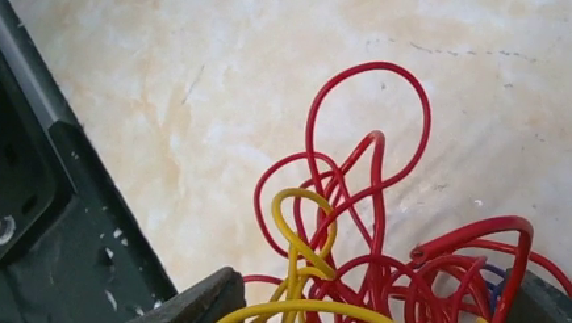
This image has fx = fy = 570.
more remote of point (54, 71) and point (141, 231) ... Point (54, 71).
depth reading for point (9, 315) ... 28.3 cm.
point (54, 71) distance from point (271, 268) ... 18.6 cm.
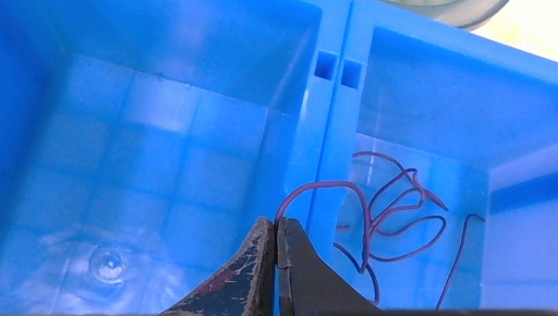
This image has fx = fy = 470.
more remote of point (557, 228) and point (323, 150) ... Point (557, 228).
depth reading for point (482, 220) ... 29.5 cm.
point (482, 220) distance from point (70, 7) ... 26.5 cm.
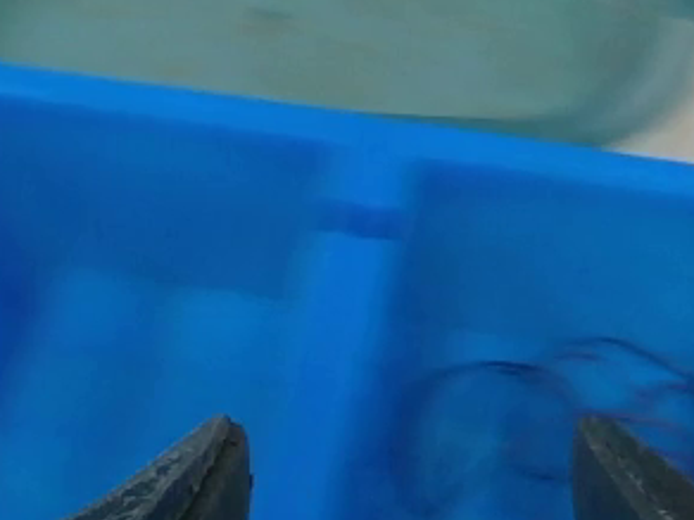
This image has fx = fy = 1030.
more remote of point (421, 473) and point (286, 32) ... Point (286, 32).
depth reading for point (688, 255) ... 31.1 cm.
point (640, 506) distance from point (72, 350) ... 32.8 cm.
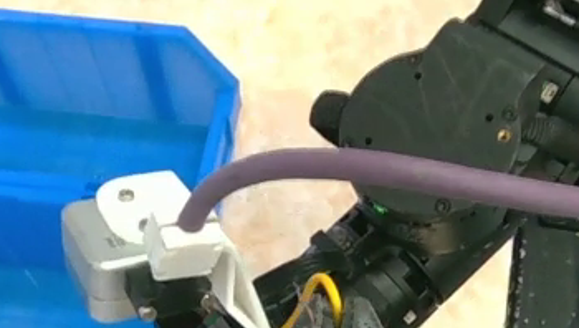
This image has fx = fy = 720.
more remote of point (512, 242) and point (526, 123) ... Point (512, 242).
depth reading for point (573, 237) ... 56.8 cm.
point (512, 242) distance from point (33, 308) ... 38.2 cm.
